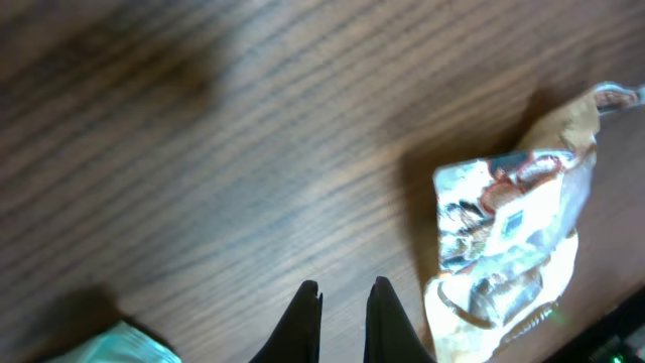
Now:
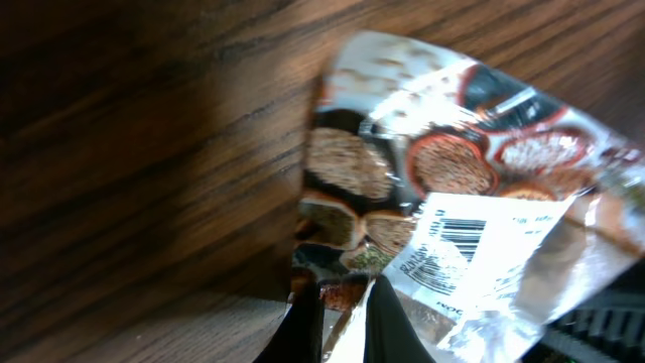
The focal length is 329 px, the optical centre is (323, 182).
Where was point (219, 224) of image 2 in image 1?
[401, 190]
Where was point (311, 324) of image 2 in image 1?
on the gripper
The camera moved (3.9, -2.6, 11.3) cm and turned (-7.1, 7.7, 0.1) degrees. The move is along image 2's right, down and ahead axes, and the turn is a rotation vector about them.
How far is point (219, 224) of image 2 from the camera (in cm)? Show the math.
Match in image 1: (401, 190)
Lens distortion: small
Corrected for the turn = (401, 190) rotated by (7.1, -7.7, -0.1) degrees = (356, 149)
Disparity in x = 356 - 219 = 137 px
Pixels from centre = 356 - 323 = 33 px
Depth = (focal length · move right - pixels from centre · move ahead) / disparity = (329 · 3.9 - 33 · 11.3) / 137 = (1283.1 - 372.9) / 137 = 910.2 / 137 = 6.6 cm
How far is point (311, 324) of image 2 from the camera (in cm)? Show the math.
Match in image 1: it moves with the camera, so can't triangulate
Estimated depth ≈ 6.5 cm
